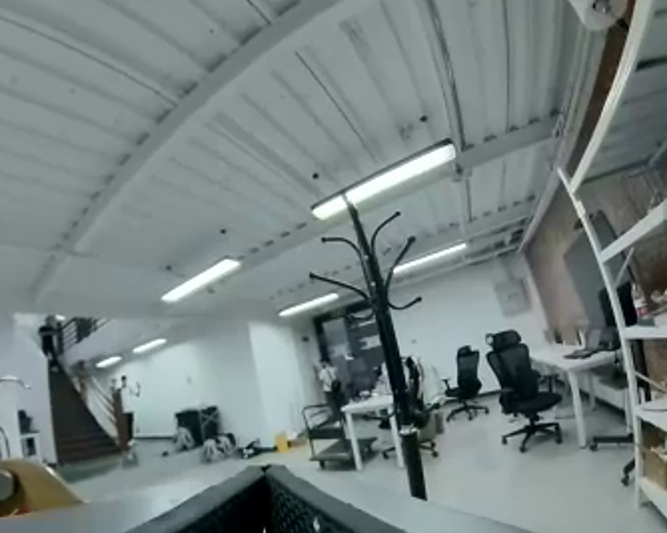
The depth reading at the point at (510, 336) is 3.2 m.
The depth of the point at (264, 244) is 3.8 m.
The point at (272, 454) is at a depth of 4.2 m.
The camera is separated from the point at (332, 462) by 3.3 m.
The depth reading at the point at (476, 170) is 3.4 m.
